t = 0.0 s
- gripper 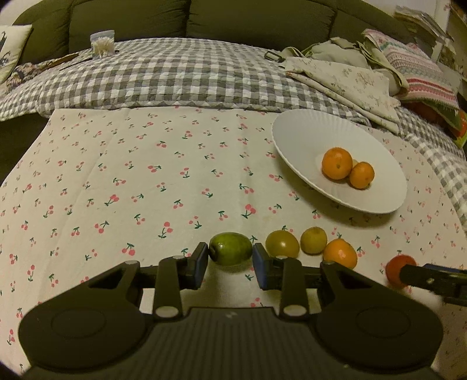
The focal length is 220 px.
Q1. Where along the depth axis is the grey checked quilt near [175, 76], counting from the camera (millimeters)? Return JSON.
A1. {"answer_mm": 351}

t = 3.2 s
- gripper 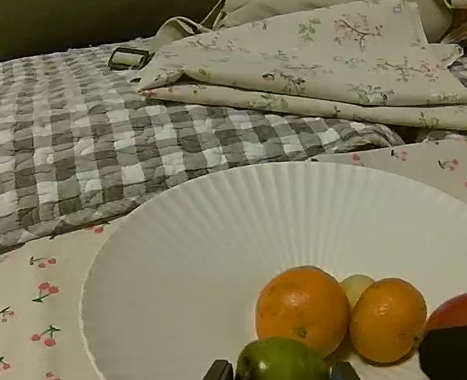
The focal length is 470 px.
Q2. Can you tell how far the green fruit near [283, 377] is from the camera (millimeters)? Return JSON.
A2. {"answer_mm": 137}

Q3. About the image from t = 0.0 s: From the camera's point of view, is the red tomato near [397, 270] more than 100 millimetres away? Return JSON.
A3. {"answer": true}

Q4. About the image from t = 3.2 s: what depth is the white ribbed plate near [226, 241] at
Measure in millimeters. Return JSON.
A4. {"answer_mm": 266}

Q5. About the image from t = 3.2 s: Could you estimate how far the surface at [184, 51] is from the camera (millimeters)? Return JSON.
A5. {"answer_mm": 510}

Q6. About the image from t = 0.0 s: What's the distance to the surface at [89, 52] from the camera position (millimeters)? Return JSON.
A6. {"answer_mm": 560}

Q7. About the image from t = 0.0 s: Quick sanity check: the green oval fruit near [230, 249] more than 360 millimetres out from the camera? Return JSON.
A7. {"answer": false}

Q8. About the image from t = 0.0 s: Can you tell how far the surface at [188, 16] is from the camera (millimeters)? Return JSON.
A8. {"answer_mm": 651}

